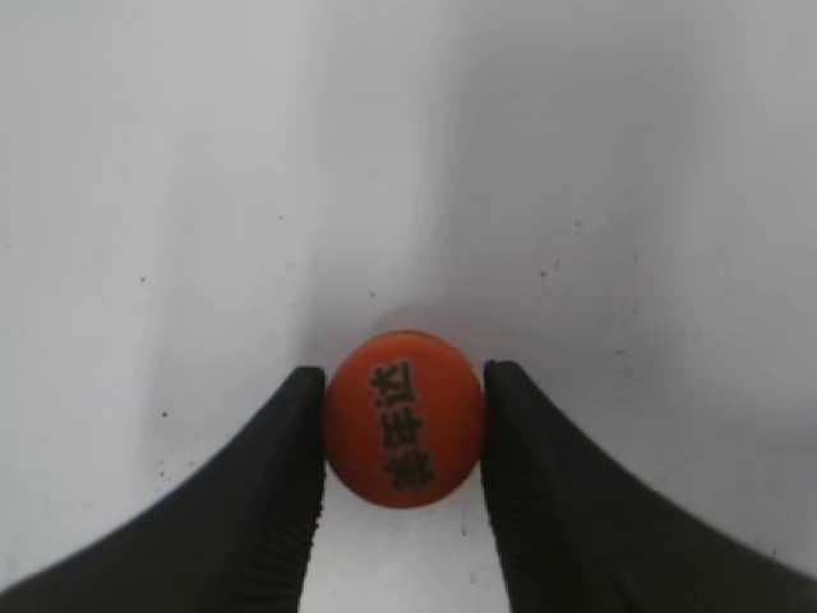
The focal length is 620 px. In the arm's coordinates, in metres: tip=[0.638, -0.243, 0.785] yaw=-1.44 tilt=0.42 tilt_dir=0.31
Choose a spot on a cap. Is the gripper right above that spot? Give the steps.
Cap: pixel (405, 436)
Spot straight below the gripper: (405, 414)
Gap right in the image ≈ 0.001 m
Gap up in the image ≈ 0.001 m
Image right, in the arm's axes = (cos(yaw), sin(yaw)) = (cos(-1.44), sin(-1.44)) = (0.130, -0.991)
Image up, in the arm's axes = (-sin(yaw), cos(yaw)) = (0.991, 0.130)
Move = gap right × image right + gap up × image up = 0.001 × (0.130, -0.991) + 0.001 × (0.991, 0.130) = (0.001, -0.001) m
Target = tip + move = (0.638, -0.243) + (0.001, -0.001) = (0.639, -0.244) m
Length of the move = √(0.001² + (-0.001)²) = 0.001 m
Lined up (within 0.02 m)? 0.001 < 0.02, so yes
